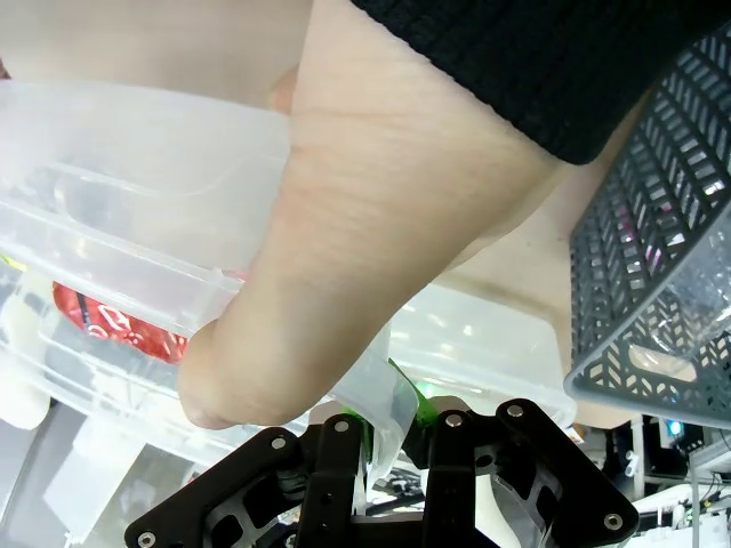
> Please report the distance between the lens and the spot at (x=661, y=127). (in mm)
179
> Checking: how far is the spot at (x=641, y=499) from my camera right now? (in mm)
1143
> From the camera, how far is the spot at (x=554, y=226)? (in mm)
293
